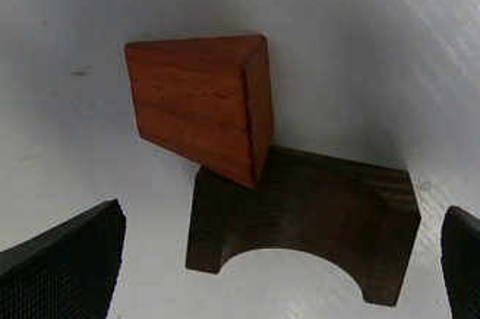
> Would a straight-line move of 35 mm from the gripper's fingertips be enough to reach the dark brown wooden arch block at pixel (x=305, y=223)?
yes
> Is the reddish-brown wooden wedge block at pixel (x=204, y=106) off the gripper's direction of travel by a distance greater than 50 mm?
no
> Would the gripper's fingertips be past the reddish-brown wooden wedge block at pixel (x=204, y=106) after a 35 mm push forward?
yes
